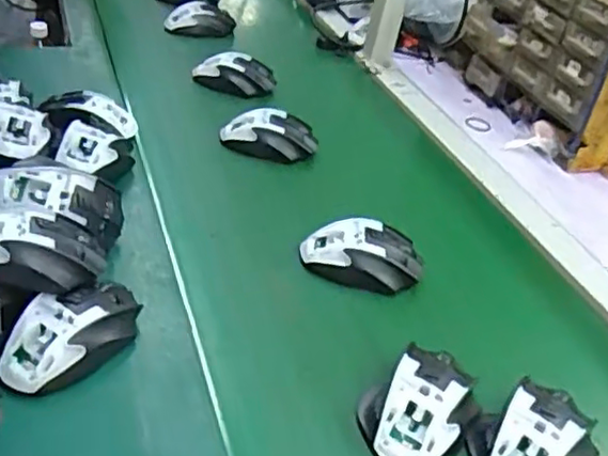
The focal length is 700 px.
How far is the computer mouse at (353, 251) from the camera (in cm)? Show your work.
Opposite edges: (299, 244), (423, 271)
Real span ≈ 12.3 cm
Span in pixels = √((423 - 299)² + (271 - 244)²) = 127 px
Depth = focal length × real span / span in pixels = 700 × 12.3 / 127 = 67.8 cm
